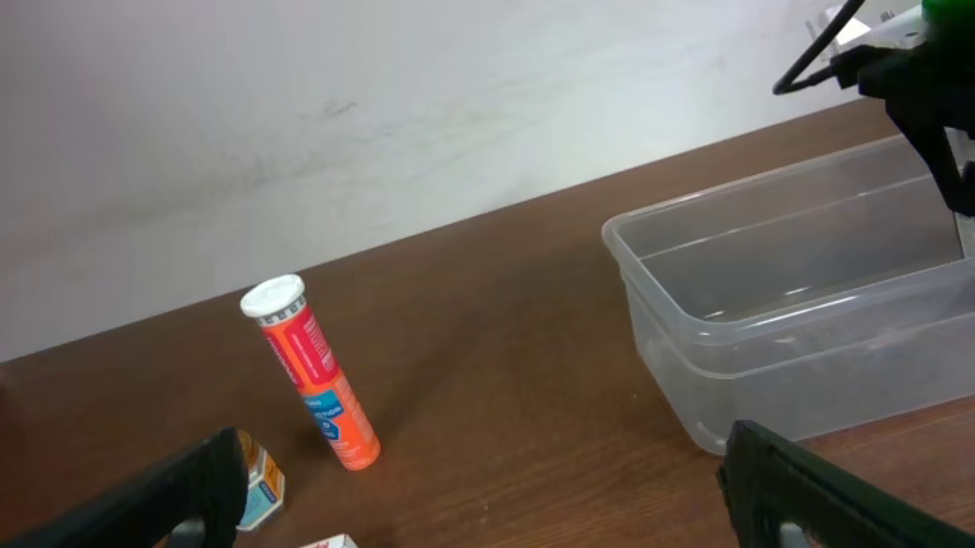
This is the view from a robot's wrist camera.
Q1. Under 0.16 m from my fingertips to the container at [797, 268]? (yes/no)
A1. no

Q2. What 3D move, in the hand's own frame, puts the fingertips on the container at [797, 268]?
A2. 0.218 m right, then 0.076 m down, then 0.243 m forward

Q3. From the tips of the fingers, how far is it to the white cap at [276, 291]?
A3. 0.203 m

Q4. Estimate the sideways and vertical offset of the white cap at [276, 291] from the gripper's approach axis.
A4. 0.113 m left, then 0.051 m down

